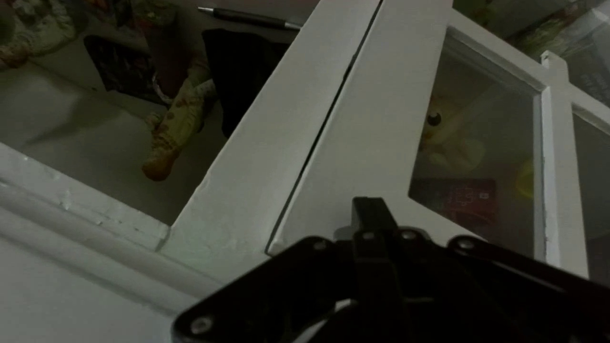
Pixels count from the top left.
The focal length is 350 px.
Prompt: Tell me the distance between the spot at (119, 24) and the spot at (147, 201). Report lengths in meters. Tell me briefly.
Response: Best guess: 0.281 meters.

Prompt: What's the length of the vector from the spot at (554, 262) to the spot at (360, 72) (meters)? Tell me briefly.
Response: ~0.177 meters

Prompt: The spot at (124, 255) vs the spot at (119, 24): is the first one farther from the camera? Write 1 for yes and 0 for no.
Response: 0

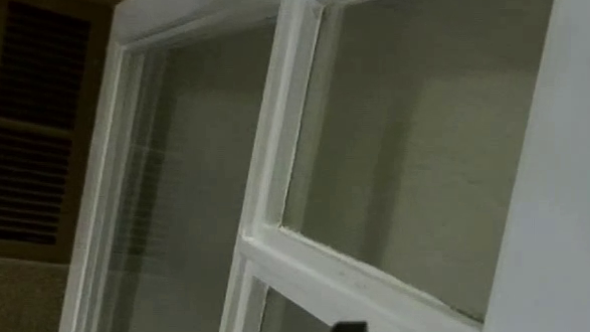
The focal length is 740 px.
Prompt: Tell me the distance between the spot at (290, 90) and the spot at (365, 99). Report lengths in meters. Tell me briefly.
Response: Best guess: 0.042 meters.

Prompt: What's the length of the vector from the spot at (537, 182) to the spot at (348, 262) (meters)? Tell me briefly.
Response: ~0.130 meters

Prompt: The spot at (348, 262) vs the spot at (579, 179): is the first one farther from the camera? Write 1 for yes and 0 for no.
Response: 1

